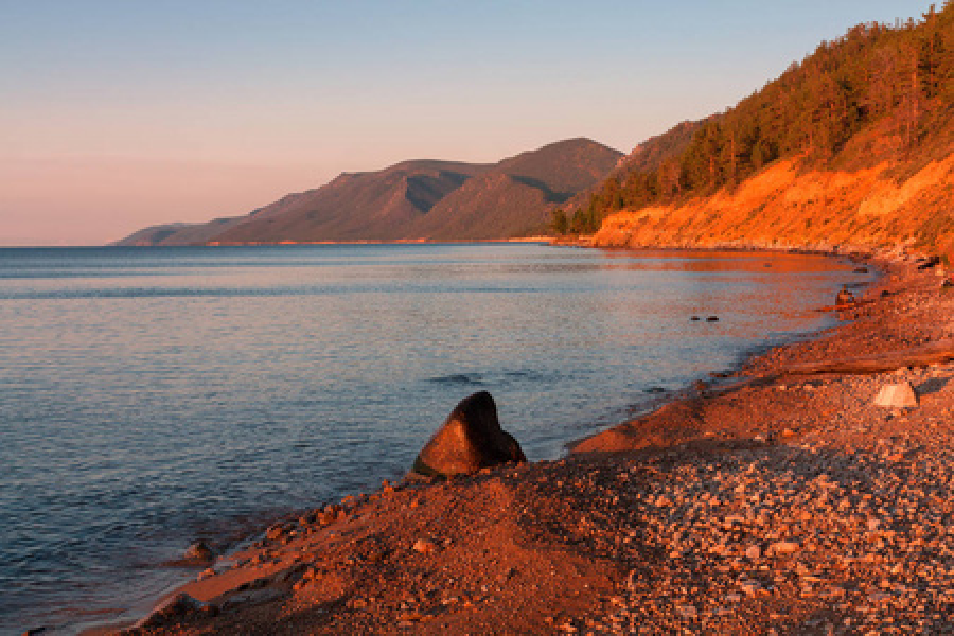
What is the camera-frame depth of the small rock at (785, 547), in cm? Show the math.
Opposite edges: (770, 547), (800, 547)
Actual size parallel to the image plane ≈ 35.2 cm
Apparent size = 800 - 770 = 30 px
Focal length ≈ 730 px
Depth = focal length * actual size / apparent size = 730 * 35.2 / 30 = 856.5 cm
